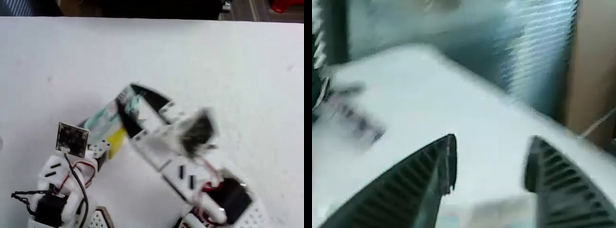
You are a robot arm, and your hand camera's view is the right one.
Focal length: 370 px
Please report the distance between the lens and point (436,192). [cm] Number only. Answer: 11.4
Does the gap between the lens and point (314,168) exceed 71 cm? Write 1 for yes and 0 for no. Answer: 0
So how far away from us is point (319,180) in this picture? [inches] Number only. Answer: 19.0
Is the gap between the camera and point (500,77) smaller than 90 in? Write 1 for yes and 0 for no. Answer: 1
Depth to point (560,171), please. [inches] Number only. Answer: 4.4
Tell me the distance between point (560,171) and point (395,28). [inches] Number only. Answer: 29.8
